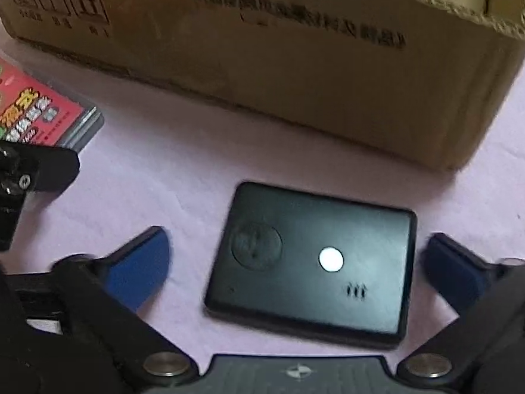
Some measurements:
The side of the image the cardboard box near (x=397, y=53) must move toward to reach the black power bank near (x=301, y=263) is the left.
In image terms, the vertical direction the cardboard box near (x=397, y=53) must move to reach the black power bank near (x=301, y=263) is down.
